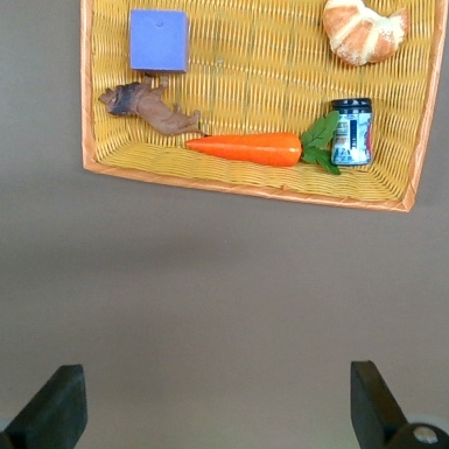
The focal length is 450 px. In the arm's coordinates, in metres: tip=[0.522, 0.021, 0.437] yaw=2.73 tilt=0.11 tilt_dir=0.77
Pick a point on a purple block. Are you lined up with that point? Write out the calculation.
Purple block: pixel (158, 30)
Going straight down, the gripper lands at: (250, 186)
Offset right in the image ≈ -0.100 m
Offset up in the image ≈ 0.176 m
Image right, in the arm's axes = (cos(yaw), sin(yaw)) = (cos(2.73), sin(2.73)) = (-0.916, 0.400)
Image up, in the arm's axes = (-sin(yaw), cos(yaw)) = (-0.400, -0.916)
Move = offset right * image right + offset up * image up = -0.100 * (-0.916, 0.400) + 0.176 * (-0.400, -0.916) = (0.021, -0.201) m
New position = tip + move = (0.522, 0.021) + (0.021, -0.201) = (0.543, -0.180) m
Distance to move = sqrt(0.021^2 + (-0.201)^2) = 0.202 m
Lined up (within 0.02 m)? 0.202 >= 0.02, so no
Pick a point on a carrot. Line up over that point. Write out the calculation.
Carrot: pixel (272, 149)
Going straight down, the gripper lands at: (250, 186)
Offset right in the image ≈ 0.027 m
Offset up in the image ≈ 0.041 m
Image right, in the arm's axes = (cos(yaw), sin(yaw)) = (cos(2.73), sin(2.73)) = (-0.916, 0.400)
Image up, in the arm's axes = (-sin(yaw), cos(yaw)) = (-0.400, -0.916)
Move = offset right * image right + offset up * image up = 0.027 * (-0.916, 0.400) + 0.041 * (-0.400, -0.916) = (-0.041, -0.027) m
New position = tip + move = (0.522, 0.021) + (-0.041, -0.027) = (0.481, -0.006) m
Distance to move = sqrt((-0.041)^2 + (-0.027)^2) = 0.049 m
Lined up to begin with (within 0.02 m)? 0.049 >= 0.02, so no
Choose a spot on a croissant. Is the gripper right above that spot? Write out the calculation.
Croissant: pixel (365, 36)
Going straight down, the gripper lands at: (250, 186)
Offset right in the image ≈ 0.132 m
Offset up in the image ≈ 0.169 m
Image right, in the arm's axes = (cos(yaw), sin(yaw)) = (cos(2.73), sin(2.73)) = (-0.916, 0.400)
Image up, in the arm's axes = (-sin(yaw), cos(yaw)) = (-0.400, -0.916)
Move = offset right * image right + offset up * image up = 0.132 * (-0.916, 0.400) + 0.169 * (-0.400, -0.916) = (-0.189, -0.102) m
New position = tip + move = (0.522, 0.021) + (-0.189, -0.102) = (0.333, -0.081) m
Distance to move = sqrt((-0.189)^2 + (-0.102)^2) = 0.215 m
Lined up (within 0.02 m)? 0.215 >= 0.02, so no
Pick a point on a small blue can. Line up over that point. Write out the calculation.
Small blue can: pixel (352, 144)
Going straight down, the gripper lands at: (250, 186)
Offset right in the image ≈ 0.122 m
Offset up in the image ≈ 0.048 m
Image right, in the arm's axes = (cos(yaw), sin(yaw)) = (cos(2.73), sin(2.73)) = (-0.916, 0.400)
Image up, in the arm's axes = (-sin(yaw), cos(yaw)) = (-0.400, -0.916)
Move = offset right * image right + offset up * image up = 0.122 * (-0.916, 0.400) + 0.048 * (-0.400, -0.916) = (-0.131, 0.005) m
New position = tip + move = (0.522, 0.021) + (-0.131, 0.005) = (0.391, 0.026) m
Distance to move = sqrt((-0.131)^2 + 0.005^2) = 0.131 m
Lined up to begin with (within 0.02 m)? 0.131 >= 0.02, so no
